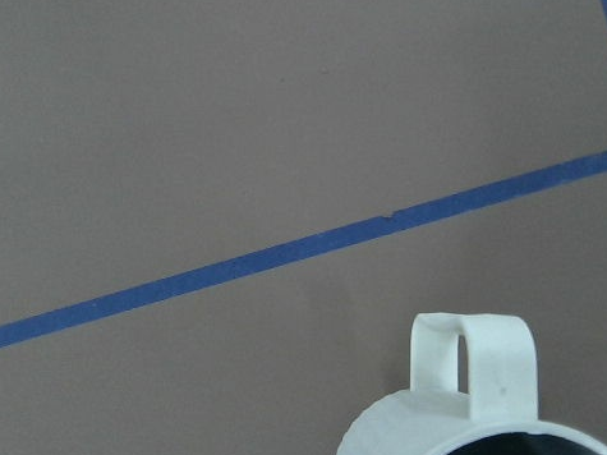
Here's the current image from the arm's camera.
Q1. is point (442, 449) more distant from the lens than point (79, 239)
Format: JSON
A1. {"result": false}

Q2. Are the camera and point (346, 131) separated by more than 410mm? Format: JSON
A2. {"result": false}

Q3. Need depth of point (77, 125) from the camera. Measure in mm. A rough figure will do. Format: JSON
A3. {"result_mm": 297}

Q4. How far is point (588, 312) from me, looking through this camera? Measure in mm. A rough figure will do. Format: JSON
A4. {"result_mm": 274}

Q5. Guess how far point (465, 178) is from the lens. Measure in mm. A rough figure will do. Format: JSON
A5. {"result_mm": 285}

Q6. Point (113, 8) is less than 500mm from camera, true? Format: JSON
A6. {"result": true}

